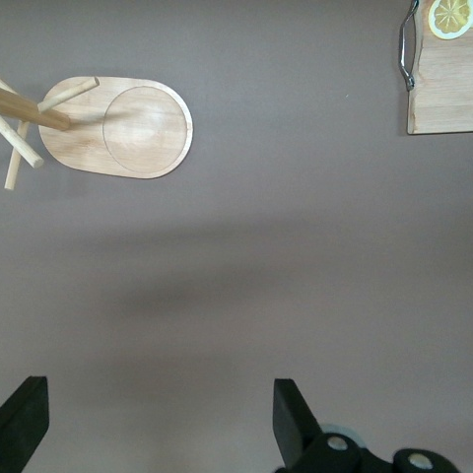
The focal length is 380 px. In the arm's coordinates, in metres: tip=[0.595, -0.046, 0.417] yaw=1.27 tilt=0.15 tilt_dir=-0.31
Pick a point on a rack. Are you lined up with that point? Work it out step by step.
Rack: pixel (115, 126)
Spot straight below the gripper: (179, 216)
Gap right in the image ≈ -0.086 m
Gap up in the image ≈ 0.131 m
Image right, in the arm's axes = (cos(yaw), sin(yaw)) = (cos(1.27), sin(1.27)) = (0.296, 0.955)
Image up, in the arm's axes = (-sin(yaw), cos(yaw)) = (-0.955, 0.296)
Move = gap right · image right + gap up · image up = -0.086 · (0.296, 0.955) + 0.131 · (-0.955, 0.296) = (-0.151, -0.043) m
Goal = tip + move = (0.595, -0.046) + (-0.151, -0.043) = (0.444, -0.089) m
Distance to move = √((-0.151)² + (-0.043)²) = 0.157 m
Lined up (within 0.02 m)? 0.157 ≥ 0.02, so no
